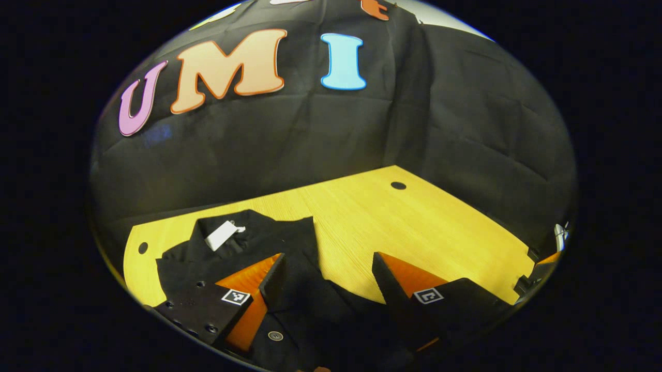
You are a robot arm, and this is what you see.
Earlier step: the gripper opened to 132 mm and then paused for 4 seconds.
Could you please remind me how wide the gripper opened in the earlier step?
132 mm
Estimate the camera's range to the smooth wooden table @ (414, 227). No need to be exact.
The smooth wooden table @ (414, 227) has a depth from the camera of 34 cm.
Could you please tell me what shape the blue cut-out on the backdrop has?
The capital letter I
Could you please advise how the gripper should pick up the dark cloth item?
Pinch a fold of the fabric gently and lift it slowly so it doesn't snag or slide off.
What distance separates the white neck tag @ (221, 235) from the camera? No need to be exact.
Looking through the camera, the white neck tag @ (221, 235) is about 27 cm away.
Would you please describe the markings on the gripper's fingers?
Each finger has a small black-and-white square marker on it.
